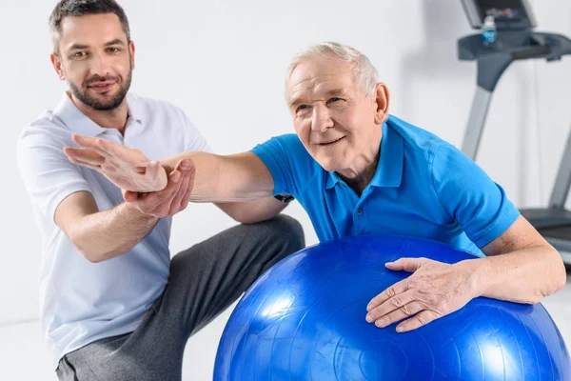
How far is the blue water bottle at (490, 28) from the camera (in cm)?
384.8
